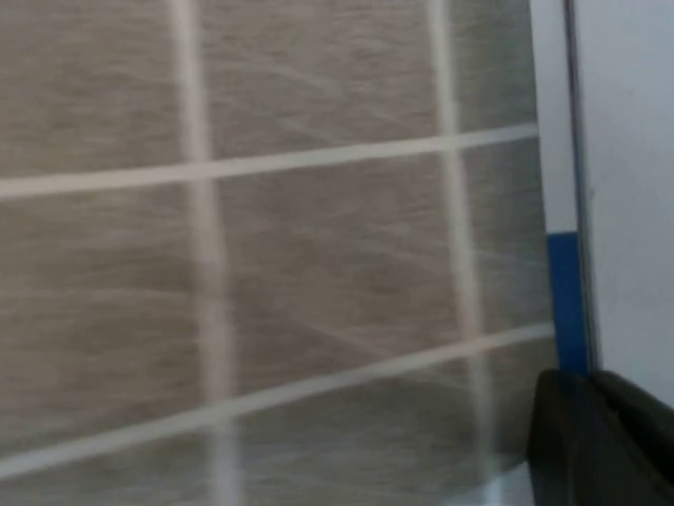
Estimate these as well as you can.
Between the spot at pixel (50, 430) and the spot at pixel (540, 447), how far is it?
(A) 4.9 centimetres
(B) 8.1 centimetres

B

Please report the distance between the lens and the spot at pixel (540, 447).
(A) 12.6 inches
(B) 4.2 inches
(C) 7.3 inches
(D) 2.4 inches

B

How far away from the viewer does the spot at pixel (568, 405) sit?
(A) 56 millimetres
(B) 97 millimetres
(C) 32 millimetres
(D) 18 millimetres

B

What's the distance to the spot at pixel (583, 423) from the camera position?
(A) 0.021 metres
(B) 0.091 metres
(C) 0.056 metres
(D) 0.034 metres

B

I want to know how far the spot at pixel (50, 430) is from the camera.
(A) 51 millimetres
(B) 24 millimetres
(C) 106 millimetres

C

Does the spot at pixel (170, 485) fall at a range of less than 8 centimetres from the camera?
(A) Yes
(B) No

B

